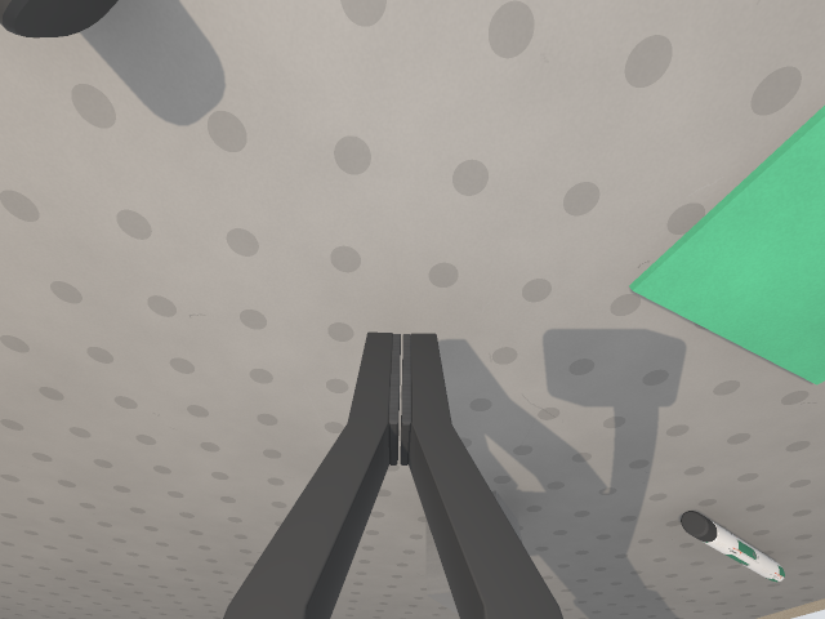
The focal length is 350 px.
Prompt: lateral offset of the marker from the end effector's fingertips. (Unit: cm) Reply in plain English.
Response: Estimate: 19.4 cm right.

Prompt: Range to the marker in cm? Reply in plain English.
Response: Maybe 21.2 cm.

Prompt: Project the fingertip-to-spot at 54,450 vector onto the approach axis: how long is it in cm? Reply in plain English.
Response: Still 1.8 cm.

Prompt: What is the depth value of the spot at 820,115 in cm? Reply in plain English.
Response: Estimated at 8.0 cm.

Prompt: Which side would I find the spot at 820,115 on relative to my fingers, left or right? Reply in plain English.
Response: Right, that's it.

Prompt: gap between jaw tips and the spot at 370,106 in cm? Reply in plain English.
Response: 6.7 cm in a straight line.

